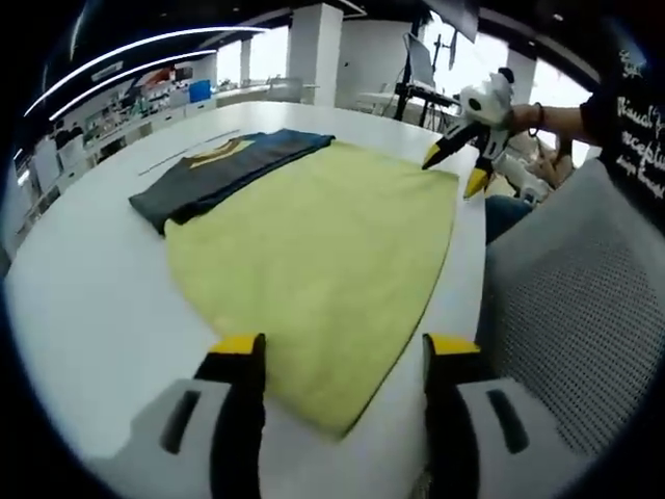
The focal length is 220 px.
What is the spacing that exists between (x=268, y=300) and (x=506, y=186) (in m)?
2.138

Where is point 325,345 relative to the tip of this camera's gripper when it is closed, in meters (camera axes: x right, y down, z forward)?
(-0.007, 0.011, 0.000)

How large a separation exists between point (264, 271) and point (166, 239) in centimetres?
12.1

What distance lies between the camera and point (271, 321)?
13.1cm

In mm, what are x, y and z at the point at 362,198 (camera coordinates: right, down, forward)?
(23, -53, 248)

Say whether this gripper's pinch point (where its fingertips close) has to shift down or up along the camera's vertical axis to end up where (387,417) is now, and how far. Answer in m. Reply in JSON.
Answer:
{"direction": "down", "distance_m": 0.045}

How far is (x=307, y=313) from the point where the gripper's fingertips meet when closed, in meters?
0.026

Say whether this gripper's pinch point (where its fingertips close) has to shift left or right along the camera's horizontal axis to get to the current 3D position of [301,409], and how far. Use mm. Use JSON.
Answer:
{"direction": "left", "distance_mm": 19}

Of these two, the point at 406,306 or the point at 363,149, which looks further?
the point at 363,149

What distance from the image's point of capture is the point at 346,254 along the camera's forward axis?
0.181 m

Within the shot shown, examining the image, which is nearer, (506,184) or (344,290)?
(344,290)

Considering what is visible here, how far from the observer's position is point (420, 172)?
32.7cm

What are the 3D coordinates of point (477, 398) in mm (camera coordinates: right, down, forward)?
(46, 52, 50)

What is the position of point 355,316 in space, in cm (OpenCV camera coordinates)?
(0.9, 4.8, 14.1)

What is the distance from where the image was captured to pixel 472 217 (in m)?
0.247

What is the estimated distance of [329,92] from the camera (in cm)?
381.7

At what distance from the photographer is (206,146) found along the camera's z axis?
38.3 cm

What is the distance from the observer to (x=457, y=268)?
0.180 m

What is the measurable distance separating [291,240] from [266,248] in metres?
0.023

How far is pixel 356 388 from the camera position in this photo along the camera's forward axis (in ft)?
0.346

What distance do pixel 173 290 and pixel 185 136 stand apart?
58.0 cm

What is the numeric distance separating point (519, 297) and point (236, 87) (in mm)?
5611

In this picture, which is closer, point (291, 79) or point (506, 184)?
point (506, 184)

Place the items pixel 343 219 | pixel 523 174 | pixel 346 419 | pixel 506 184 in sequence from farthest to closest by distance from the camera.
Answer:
pixel 506 184, pixel 523 174, pixel 343 219, pixel 346 419

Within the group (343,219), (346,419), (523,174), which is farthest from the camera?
(523,174)

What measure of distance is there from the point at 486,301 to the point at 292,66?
504.4 centimetres

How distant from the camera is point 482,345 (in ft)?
0.473
